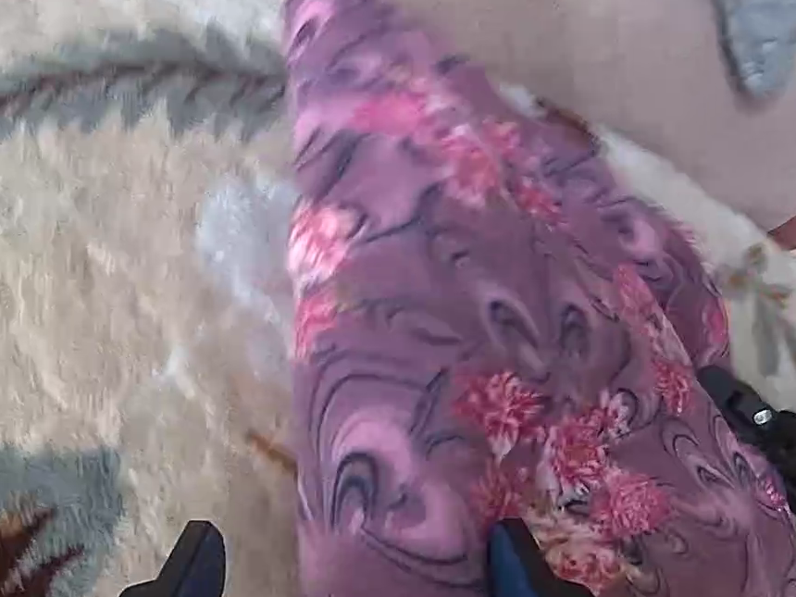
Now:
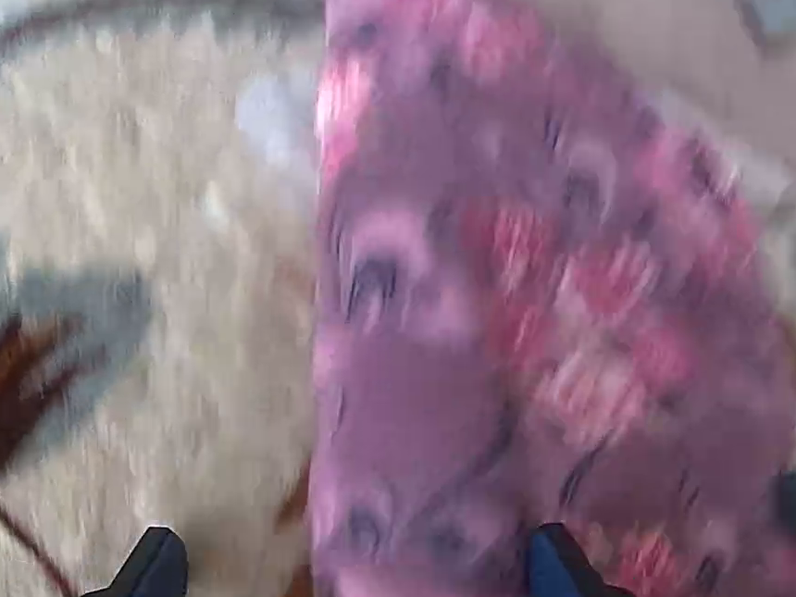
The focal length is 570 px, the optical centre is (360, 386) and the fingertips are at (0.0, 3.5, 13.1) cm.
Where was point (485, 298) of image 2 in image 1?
[471, 491]
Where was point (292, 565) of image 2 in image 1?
out of view
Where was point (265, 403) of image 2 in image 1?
[245, 588]
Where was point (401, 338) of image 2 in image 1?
[386, 543]
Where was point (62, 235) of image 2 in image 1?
[18, 408]
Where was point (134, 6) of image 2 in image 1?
[81, 86]
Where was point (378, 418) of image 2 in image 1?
out of view
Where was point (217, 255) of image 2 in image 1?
[184, 424]
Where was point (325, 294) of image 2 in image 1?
[307, 486]
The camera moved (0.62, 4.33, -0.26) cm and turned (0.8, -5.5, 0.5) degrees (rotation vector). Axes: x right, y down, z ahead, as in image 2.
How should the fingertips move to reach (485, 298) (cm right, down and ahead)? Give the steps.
Match in image 1: (471, 491)
Lens distortion: small
With the camera's turn undone = (471, 491) rotated by (-0.8, 5.5, -0.5) degrees = (530, 501)
Parallax in y = 501 − 298 = 203 px
Pixels from centre = 501 − 386 = 115 px
Depth = (focal length × move down − pixels from centre × move ahead) / parallax = (570 × 4.33 − 115 × (-0.26)) / 203 = (2468.1 − (-29.9)) / 203 = 2498 / 203 = 12.3 cm
Right of the camera = (x − centre x) × depth / focal length = (485 − 360) × 12.3 / 570 = 2.7 cm
Down from the camera = (y − centre y) × depth / focal length = (298 − 386) × 12.3 / 570 = -1.9 cm
From the fingertips = (right, down, depth) − fingertips = (2.7, -1.9, 12.3) − (0.0, 3.5, 13.1) = (2.7, -5.4, -0.8) cm
Is that point where the fingertips would close? no
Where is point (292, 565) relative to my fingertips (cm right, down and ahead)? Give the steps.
Match in image 1: out of view, so can't triangulate
Estimated depth ≈ 11.5 cm
Right of the camera ≈ -1.4 cm
Down from the camera ≈ 3.8 cm
From the fingertips = (right, down, depth) − fingertips = (-1.4, 3.8, 11.5) − (0.0, 3.5, 13.1) = (-1.4, 0.3, -1.6) cm
Is that point where the fingertips would close? yes
